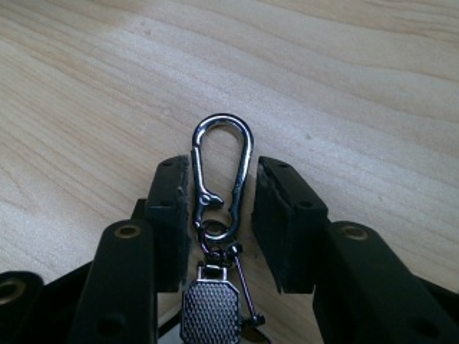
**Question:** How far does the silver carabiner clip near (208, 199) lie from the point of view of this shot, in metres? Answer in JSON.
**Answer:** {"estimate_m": 0.093}

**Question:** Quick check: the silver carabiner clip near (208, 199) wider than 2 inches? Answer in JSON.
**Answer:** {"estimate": false}

